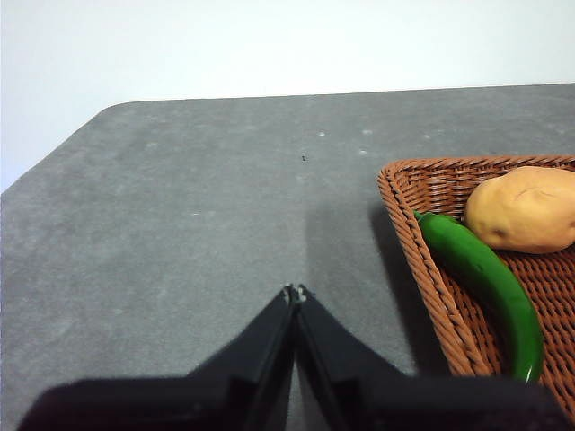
What distance separates the point at column 314, row 38 from the camera? Measure in millimetres. No need to be exact. Spell it out.
Seven hundred one millimetres.
Guess how far the point at column 420, row 189 is from the lens. Measure in millimetres. No need to be exact. Spell it out.
Three hundred fifty-two millimetres.
Roughly how far is the point at column 331, row 229 from the green pepper at column 485, row 288 in the actual scene? Measure in millimetres. No need to be exact. Spell it out.
One hundred fifty-one millimetres.
Now find how far the point at column 31, row 45 is from the point at column 70, row 246. Measure in millimetres. No need to be exact. Spell it out.
Five hundred eight millimetres.
Would you say the green pepper at column 485, row 288 is behind the point at column 331, row 248, depth-wise, from the camera's view? Yes or no?
No.
